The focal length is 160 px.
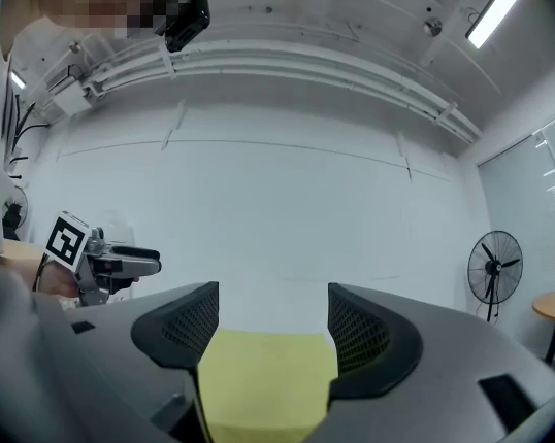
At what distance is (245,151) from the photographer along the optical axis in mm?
1194

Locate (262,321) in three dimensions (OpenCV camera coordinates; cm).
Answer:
(-9.9, 68.3, 97.4)

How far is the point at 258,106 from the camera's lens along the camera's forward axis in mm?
1326

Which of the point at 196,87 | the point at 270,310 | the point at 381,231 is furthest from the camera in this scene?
the point at 196,87

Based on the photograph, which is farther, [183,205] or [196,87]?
[196,87]

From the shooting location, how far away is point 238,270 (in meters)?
1.04

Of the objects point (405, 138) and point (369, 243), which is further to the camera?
point (405, 138)

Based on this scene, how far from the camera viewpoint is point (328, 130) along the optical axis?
4.321 feet

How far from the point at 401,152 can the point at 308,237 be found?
1.42m

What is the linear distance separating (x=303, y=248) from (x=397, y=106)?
2339 millimetres

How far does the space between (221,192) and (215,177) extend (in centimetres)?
13.7

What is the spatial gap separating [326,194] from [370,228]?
0.45 metres

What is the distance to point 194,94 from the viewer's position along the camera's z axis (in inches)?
51.80

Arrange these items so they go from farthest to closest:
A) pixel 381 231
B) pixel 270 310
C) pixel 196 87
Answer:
pixel 196 87, pixel 381 231, pixel 270 310

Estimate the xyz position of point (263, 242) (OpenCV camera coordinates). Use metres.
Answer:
(-0.096, 0.148, 1.082)

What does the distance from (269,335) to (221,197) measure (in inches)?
38.06

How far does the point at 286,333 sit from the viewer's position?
96.5 centimetres

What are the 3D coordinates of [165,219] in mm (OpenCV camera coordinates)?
(-865, 4, 1058)

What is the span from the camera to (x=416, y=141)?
1.38 metres

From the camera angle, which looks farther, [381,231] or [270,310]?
[381,231]

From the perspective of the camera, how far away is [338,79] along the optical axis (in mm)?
999

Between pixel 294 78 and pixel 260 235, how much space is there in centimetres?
190.9

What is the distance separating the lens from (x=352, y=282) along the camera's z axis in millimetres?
1058
